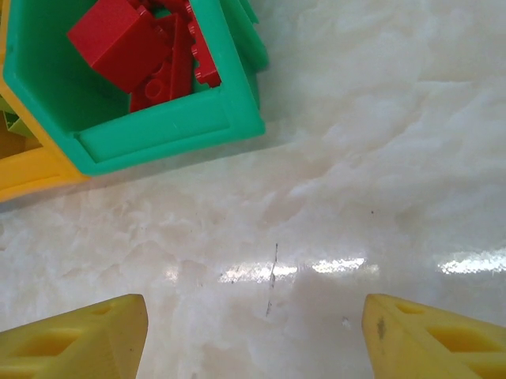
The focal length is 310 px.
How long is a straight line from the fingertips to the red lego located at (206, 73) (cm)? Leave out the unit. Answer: 12
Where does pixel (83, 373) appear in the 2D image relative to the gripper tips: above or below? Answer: Below.
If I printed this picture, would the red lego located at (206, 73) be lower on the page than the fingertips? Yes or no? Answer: No.
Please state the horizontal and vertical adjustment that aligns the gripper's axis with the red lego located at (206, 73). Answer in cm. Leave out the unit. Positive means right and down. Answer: (-2, -6)
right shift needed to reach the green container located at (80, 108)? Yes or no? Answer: No.
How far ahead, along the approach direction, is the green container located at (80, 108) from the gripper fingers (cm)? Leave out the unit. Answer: 12
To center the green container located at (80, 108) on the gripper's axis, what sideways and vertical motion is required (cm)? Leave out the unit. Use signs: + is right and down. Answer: (-10, -4)
